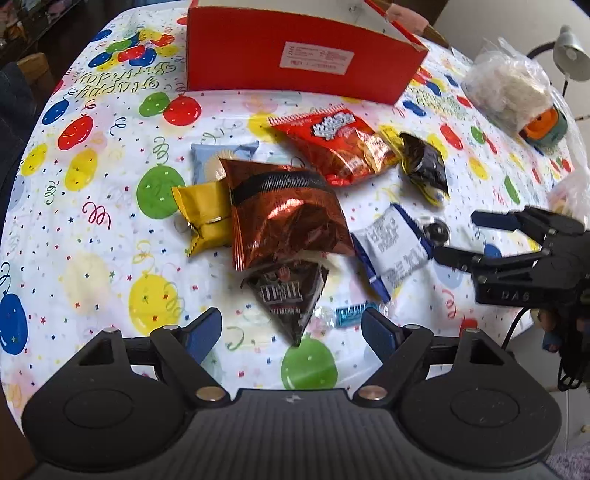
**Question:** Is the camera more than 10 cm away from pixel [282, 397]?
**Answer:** nope

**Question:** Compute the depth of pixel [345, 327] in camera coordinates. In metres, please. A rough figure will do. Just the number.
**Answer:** 0.20

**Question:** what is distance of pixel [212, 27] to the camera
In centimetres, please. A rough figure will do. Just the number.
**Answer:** 20

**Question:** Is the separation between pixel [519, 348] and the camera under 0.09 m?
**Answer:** nope

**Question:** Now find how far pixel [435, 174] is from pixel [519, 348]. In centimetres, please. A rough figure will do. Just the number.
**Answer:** 23

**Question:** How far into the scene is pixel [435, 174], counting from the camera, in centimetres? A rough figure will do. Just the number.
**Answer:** 25

